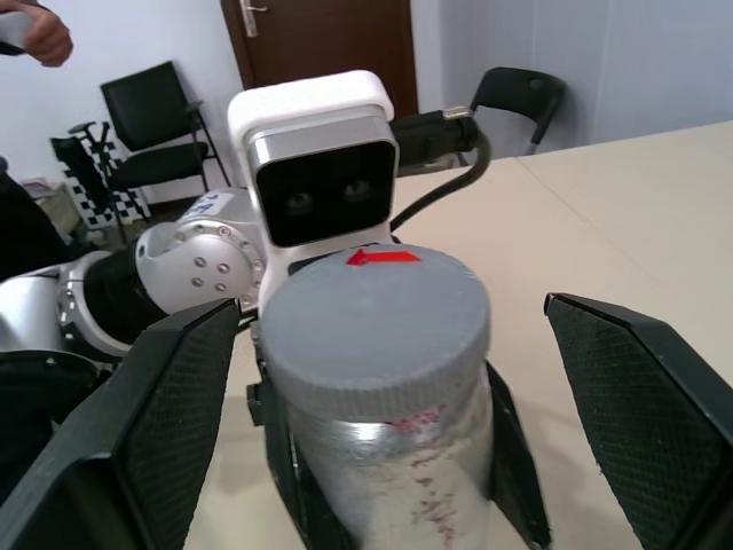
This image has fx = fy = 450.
is the lid near (372, 315) further away than 60 millimeters from cam
[A] Yes
[B] No
=> A
Could you check which is nearer to the camera, the spot at pixel (386, 454) or the spot at pixel (569, 203)?
[A] the spot at pixel (386, 454)
[B] the spot at pixel (569, 203)
=> A
Estimate how far from the lens the spot at pixel (615, 402) is.
[A] 76 millimeters
[B] 158 millimeters
[C] 680 millimeters
[D] 328 millimeters
=> A
For the log: distance between the spot at pixel (537, 171) and the lid near (372, 315)?
[A] 303 millimeters
[B] 85 millimeters
[C] 571 millimeters
[D] 161 millimeters
=> C
Between the spot at pixel (432, 526) and the spot at pixel (690, 367), which is further from where the shot was taken?
[A] the spot at pixel (690, 367)
[B] the spot at pixel (432, 526)
=> B
How far away from the viewer does the spot at pixel (537, 171) sit?
[A] 357 millimeters
[B] 586 millimeters
=> B
What's the z-distance of the spot at pixel (209, 321) from the camera?
[A] 177 millimeters
[B] 83 millimeters
[C] 375 millimeters
[D] 39 millimeters
=> B
